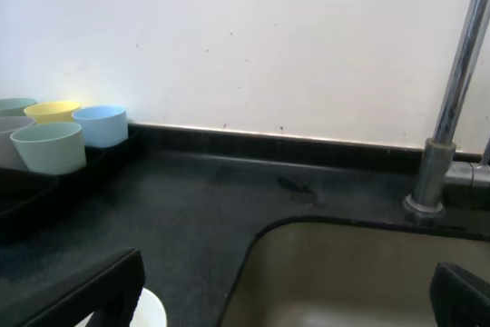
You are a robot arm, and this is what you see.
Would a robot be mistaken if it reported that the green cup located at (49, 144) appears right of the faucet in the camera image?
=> yes
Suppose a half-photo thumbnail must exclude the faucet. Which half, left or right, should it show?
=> left
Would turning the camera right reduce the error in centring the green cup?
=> no
